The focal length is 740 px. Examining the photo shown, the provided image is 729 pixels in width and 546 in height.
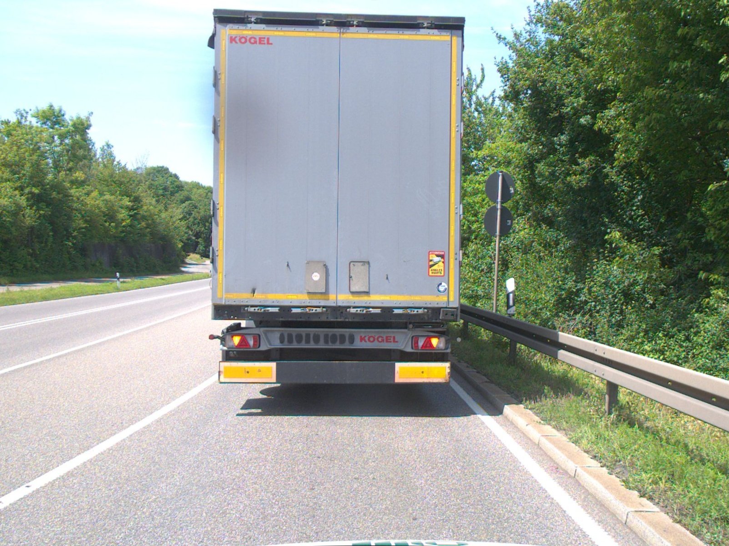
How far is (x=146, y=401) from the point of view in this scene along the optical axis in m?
8.36

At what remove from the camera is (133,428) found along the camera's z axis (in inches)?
280

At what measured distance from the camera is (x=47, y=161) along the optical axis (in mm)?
54735

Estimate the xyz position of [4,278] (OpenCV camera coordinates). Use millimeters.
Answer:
(-22840, 303, 46939)

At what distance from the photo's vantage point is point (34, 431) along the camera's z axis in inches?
269

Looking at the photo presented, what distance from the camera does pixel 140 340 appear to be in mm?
14968

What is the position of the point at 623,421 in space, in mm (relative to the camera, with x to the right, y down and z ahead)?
(2389, 1305, 6753)

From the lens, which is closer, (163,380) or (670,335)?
(163,380)

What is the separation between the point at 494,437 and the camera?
6823mm

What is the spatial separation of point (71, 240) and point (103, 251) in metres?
10.8

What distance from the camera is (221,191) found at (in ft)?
24.3

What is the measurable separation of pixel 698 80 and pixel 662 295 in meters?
3.24

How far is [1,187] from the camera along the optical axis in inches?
2015

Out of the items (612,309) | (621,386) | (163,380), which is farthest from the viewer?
(612,309)

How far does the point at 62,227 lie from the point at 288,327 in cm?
5358

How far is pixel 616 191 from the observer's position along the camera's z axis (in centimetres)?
1416

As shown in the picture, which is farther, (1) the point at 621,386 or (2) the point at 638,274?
(2) the point at 638,274

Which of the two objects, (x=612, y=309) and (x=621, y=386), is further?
(x=612, y=309)

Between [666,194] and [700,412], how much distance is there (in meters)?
8.81

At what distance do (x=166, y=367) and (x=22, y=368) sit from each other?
2.04m

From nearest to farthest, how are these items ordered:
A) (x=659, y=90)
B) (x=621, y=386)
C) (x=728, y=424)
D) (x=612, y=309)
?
(x=728, y=424) → (x=621, y=386) → (x=659, y=90) → (x=612, y=309)

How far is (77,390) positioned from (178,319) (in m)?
11.4

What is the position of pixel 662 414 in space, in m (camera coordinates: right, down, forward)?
(2.72, 1.23, 6.69)
